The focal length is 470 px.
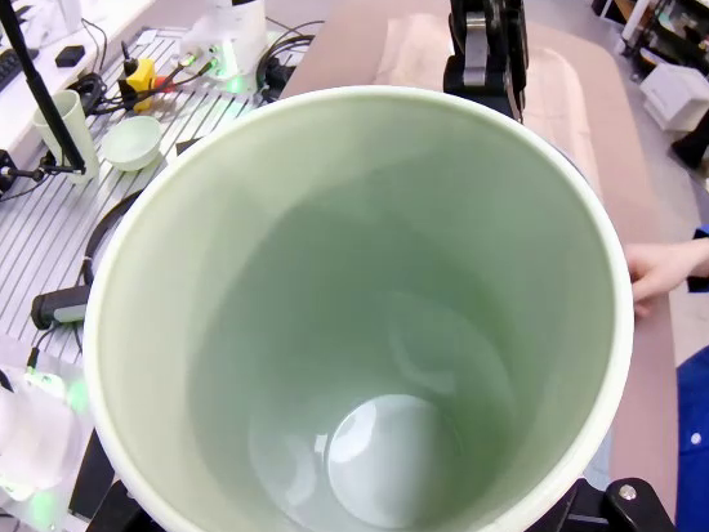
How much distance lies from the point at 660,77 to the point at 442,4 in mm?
1933

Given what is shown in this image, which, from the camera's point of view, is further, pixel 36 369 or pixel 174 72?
pixel 174 72

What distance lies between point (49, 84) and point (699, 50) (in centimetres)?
307.3

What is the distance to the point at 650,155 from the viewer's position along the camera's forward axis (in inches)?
79.59

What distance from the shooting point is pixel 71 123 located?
62.4cm

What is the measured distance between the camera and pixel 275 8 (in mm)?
2347

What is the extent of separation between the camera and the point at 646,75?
2.42 metres

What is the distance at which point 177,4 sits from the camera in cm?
235.0

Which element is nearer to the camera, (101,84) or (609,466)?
(609,466)

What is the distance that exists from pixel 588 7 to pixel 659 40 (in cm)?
74.3

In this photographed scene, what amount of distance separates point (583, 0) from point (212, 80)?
3.32m

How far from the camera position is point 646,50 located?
2373 mm

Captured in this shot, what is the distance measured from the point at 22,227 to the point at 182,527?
2.794 ft

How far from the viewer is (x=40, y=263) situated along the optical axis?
0.65m

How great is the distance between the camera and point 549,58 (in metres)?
0.76

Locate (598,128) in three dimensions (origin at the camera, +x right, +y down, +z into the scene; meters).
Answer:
(0.413, -0.239, 0.698)

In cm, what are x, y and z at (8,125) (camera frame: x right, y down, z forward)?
(-70.0, -28.7, 73.0)

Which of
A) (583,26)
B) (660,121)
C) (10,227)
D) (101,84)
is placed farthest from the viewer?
(583,26)

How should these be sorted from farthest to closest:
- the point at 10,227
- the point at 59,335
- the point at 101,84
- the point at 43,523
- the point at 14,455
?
the point at 101,84 > the point at 10,227 > the point at 59,335 > the point at 43,523 > the point at 14,455

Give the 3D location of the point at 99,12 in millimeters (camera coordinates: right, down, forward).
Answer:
(-645, -640, 932)

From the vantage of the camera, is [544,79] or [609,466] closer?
[609,466]

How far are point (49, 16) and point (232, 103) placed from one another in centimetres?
64.6

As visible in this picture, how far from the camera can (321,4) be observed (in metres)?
2.40
